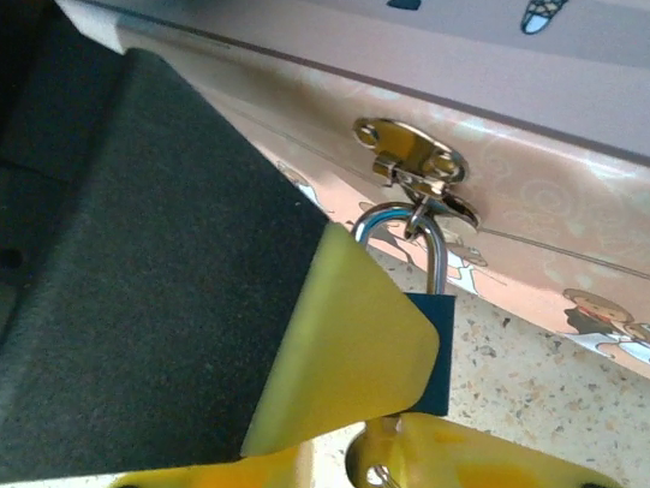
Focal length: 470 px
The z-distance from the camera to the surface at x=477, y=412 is 0.155 metres.
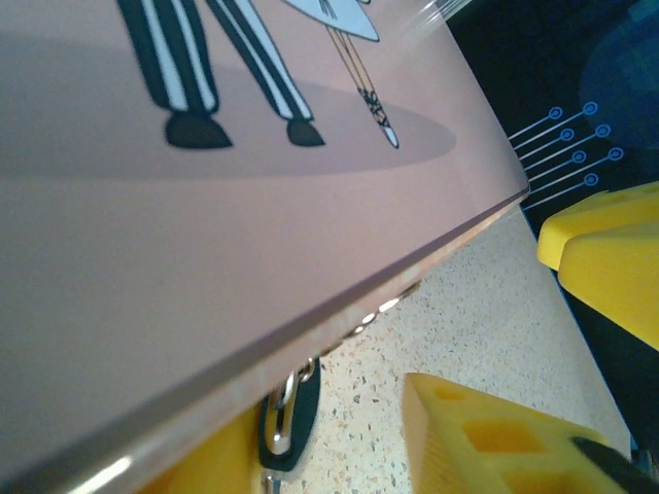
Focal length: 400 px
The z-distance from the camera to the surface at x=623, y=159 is 0.542 metres.
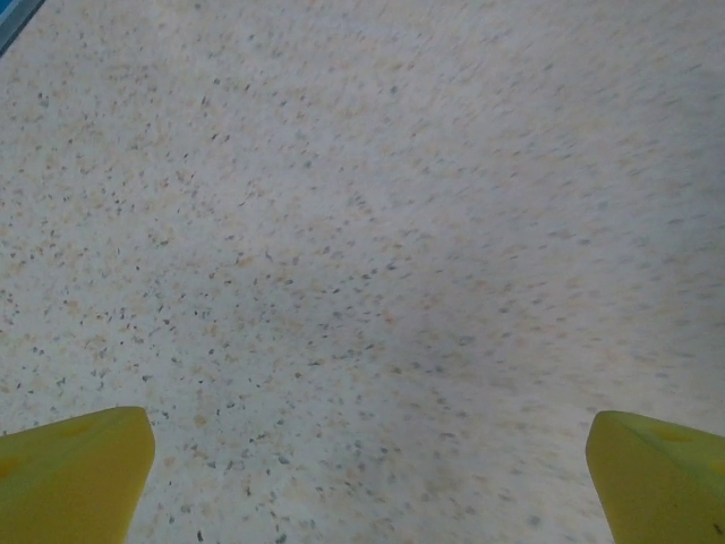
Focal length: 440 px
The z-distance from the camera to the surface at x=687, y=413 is 0.178 metres.
